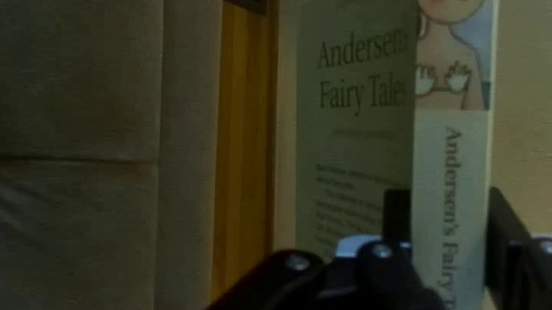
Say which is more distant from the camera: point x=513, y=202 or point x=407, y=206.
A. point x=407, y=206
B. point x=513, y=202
B
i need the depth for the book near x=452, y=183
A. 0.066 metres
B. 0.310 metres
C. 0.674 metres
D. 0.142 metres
D
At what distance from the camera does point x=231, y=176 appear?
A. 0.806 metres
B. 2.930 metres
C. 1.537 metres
C
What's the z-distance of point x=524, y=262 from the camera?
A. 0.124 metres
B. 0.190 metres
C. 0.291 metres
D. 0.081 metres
A
